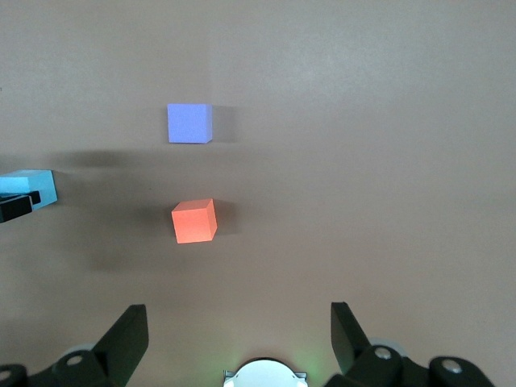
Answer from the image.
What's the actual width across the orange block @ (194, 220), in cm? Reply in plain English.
The width across the orange block @ (194, 220) works out to 7.7 cm.

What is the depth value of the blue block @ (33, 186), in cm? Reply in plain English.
The estimated depth of the blue block @ (33, 186) from the camera is 54.4 cm.

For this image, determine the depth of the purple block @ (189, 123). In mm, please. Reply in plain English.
Measured from the camera, the purple block @ (189, 123) is 504 mm away.

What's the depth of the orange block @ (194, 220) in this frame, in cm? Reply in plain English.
In camera coordinates, the orange block @ (194, 220) has a depth of 55.1 cm.

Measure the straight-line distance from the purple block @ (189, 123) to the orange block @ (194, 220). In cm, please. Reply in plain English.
The segment joining the purple block @ (189, 123) and the orange block @ (194, 220) has a length of 16.7 cm.

